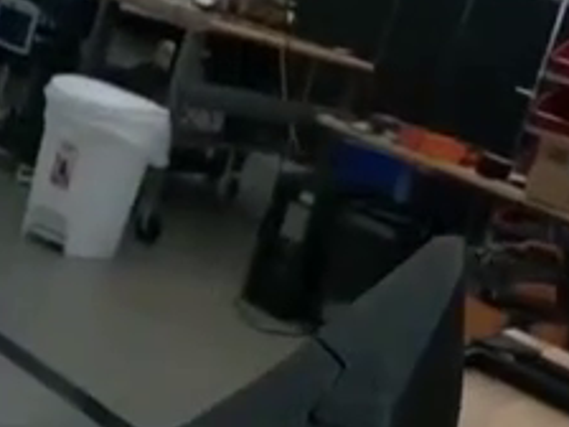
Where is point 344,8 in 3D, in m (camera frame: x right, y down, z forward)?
(0.346, -1.205, 4.857)

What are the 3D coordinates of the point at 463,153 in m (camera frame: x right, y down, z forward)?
(0.784, -0.261, 3.587)

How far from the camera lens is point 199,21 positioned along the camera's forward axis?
437.7 centimetres

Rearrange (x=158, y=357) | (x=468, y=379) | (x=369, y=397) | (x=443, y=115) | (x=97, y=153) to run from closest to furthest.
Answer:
(x=369, y=397) < (x=468, y=379) < (x=158, y=357) < (x=97, y=153) < (x=443, y=115)

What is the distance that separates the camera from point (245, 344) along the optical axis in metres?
3.392

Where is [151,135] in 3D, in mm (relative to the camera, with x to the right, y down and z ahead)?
(-556, -346, 3839)

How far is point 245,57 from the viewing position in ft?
15.236

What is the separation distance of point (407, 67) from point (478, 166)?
1350 mm

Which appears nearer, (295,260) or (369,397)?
(369,397)

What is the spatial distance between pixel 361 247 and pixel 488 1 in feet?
5.998

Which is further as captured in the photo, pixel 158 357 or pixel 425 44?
pixel 425 44

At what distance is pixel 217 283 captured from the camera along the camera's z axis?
3.986 m

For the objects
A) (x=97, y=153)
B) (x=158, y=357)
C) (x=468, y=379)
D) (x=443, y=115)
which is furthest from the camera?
(x=443, y=115)

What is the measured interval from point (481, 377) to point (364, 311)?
0.787 meters

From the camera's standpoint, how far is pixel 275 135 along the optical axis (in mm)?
4713

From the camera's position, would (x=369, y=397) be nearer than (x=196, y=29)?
Yes

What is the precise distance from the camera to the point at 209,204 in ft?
17.209

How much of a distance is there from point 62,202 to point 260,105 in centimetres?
114.7

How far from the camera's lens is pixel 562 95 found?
13.908 feet

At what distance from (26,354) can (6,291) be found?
48.9 centimetres

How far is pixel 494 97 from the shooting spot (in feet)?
14.653

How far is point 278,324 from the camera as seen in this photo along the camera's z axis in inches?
144.95
